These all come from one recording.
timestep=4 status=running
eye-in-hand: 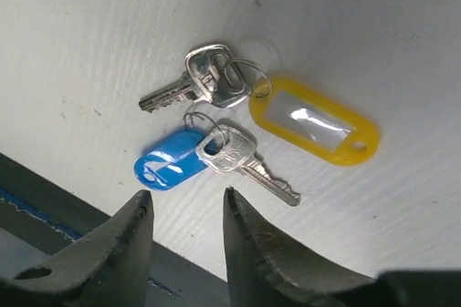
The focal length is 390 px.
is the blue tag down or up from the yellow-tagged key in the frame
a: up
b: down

b: down

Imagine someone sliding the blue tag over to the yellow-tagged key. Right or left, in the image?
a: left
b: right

b: right

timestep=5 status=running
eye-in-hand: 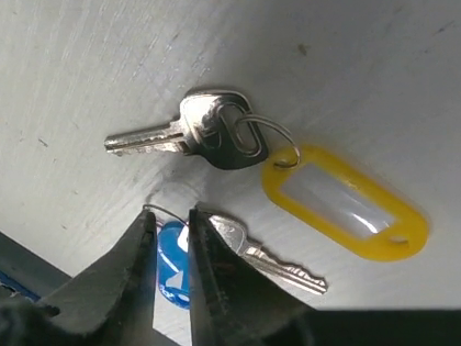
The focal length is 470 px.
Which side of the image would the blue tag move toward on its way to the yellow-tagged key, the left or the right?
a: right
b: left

a: right

